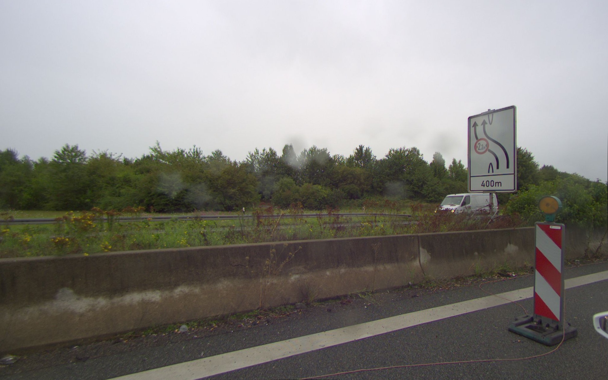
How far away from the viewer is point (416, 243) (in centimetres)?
537

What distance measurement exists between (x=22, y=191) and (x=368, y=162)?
177 ft

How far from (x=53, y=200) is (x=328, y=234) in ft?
139

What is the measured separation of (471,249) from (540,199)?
3.42 meters

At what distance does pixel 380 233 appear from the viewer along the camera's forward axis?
515 centimetres

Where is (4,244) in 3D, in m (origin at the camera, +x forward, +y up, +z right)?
(3.48, -0.56, -3.37)

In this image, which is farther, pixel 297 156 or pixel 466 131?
pixel 297 156

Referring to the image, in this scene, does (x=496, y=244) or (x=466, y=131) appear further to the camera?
(x=466, y=131)

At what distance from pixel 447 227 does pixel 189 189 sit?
100 ft

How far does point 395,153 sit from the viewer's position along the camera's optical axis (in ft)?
215

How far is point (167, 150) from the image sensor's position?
3567cm

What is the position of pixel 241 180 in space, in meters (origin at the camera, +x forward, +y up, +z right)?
(37.18, 1.41, -7.73)

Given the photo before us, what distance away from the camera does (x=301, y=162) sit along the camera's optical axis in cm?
6487

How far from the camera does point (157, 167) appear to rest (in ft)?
122

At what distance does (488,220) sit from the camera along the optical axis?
632 cm

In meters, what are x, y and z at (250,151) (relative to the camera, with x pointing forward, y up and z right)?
(66.37, 8.42, -11.76)

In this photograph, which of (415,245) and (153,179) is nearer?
(415,245)

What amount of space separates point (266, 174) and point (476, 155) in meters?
57.1

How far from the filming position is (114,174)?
120 ft

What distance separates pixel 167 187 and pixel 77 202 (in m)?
13.7

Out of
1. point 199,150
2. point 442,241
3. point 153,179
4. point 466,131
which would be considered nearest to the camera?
point 442,241

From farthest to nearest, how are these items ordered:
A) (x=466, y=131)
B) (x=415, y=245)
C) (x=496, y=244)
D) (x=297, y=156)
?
(x=297, y=156) > (x=466, y=131) > (x=496, y=244) > (x=415, y=245)

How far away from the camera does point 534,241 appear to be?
11.8 ft
